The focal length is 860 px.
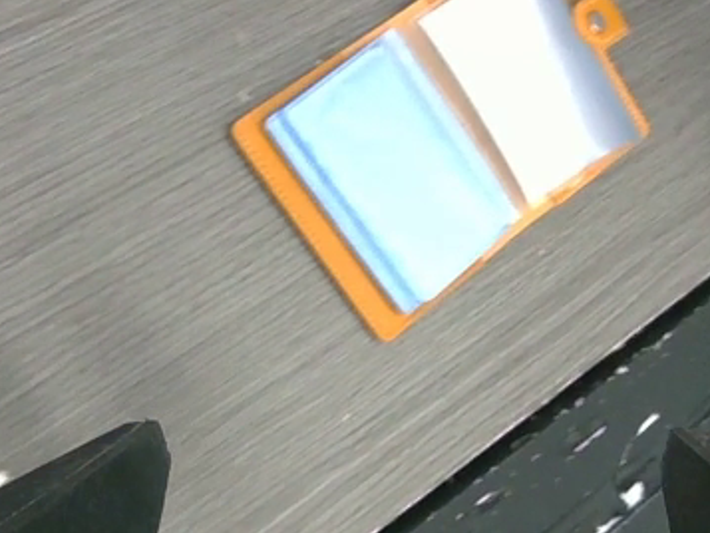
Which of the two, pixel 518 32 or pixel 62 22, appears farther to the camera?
pixel 518 32

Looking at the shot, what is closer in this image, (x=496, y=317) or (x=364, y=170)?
(x=364, y=170)

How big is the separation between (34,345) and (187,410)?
0.189 feet

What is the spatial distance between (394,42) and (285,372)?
0.139 meters

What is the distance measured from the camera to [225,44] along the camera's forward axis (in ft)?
1.107

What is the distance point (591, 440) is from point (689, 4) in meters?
0.218

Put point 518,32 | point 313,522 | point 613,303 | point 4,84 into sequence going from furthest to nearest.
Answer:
1. point 613,303
2. point 518,32
3. point 313,522
4. point 4,84

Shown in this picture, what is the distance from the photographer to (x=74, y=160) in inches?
12.42

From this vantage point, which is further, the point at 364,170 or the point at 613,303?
the point at 613,303

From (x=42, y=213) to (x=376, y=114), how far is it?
0.424ft

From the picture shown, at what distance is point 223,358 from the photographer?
1.074 ft

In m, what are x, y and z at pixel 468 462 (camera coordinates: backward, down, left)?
(-0.358, 0.083, -0.049)

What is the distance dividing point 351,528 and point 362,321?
0.083 meters

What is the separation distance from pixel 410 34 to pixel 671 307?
18.4 cm

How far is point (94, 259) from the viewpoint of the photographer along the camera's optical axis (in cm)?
31.5

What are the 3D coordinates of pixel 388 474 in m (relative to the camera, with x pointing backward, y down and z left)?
(-0.346, 0.085, -0.014)

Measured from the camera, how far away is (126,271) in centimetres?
31.8

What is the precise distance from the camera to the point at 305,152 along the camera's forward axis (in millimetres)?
335

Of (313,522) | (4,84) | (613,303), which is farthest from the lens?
(613,303)

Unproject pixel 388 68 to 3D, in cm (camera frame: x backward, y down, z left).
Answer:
(-34.9, -7.8, -1.4)

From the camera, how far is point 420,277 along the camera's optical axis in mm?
346

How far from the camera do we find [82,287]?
0.313 metres

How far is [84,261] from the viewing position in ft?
1.028
